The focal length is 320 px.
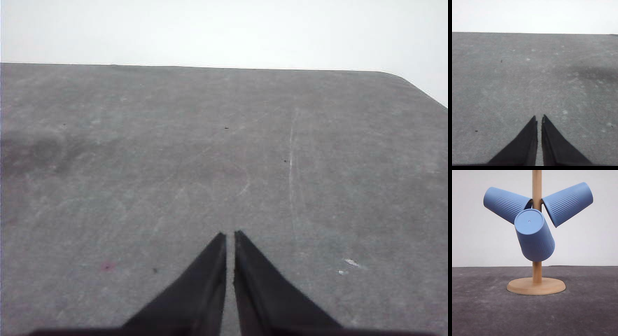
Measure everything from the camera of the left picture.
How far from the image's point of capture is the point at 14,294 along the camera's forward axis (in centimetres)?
22.4

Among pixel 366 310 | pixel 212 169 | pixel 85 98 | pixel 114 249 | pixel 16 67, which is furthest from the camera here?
pixel 16 67

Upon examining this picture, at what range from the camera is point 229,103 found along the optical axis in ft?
1.736

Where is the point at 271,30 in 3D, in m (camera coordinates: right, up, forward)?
(0.086, 0.279, 0.650)

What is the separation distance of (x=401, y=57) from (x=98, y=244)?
698 millimetres

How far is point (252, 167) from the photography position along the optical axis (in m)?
0.369

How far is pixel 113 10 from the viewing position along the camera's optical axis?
0.628m

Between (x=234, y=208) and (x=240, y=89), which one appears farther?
(x=240, y=89)

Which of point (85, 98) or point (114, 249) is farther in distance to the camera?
point (85, 98)

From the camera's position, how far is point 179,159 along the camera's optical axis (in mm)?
377

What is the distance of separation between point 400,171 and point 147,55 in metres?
0.539

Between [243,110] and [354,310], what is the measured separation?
13.70 inches

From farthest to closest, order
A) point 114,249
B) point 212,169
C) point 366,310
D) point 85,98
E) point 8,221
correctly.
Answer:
point 85,98 → point 212,169 → point 8,221 → point 114,249 → point 366,310

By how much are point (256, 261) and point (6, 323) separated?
202mm

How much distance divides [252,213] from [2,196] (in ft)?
0.804

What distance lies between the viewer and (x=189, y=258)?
25.6cm

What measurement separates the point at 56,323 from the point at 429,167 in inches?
16.05

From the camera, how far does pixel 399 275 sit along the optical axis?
250mm

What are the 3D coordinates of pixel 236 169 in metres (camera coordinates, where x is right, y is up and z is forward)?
(0.008, -0.002, 0.365)

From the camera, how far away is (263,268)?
9.4cm

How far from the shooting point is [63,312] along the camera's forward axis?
8.44 inches

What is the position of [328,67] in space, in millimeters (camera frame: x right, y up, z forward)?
(213, 217, 691)
